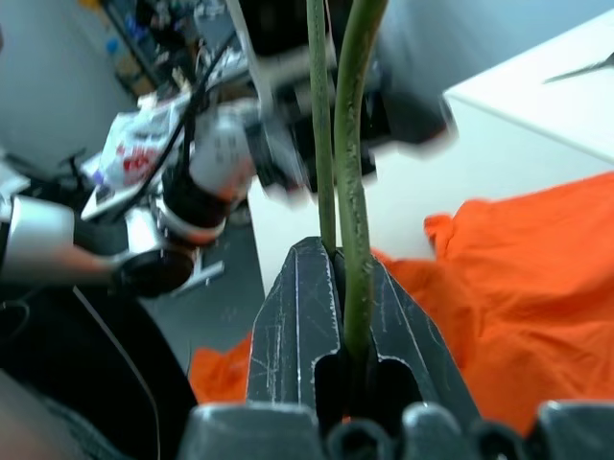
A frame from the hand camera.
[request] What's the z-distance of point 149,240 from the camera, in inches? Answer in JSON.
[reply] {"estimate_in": 13.2}
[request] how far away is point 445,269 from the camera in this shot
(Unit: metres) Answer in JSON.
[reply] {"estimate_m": 0.277}
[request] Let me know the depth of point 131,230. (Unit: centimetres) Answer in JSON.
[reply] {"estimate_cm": 34.3}
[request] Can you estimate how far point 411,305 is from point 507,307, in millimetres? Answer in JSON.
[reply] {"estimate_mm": 232}
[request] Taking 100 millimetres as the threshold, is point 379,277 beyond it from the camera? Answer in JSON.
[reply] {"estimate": false}
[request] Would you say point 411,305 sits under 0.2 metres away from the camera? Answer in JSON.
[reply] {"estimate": true}
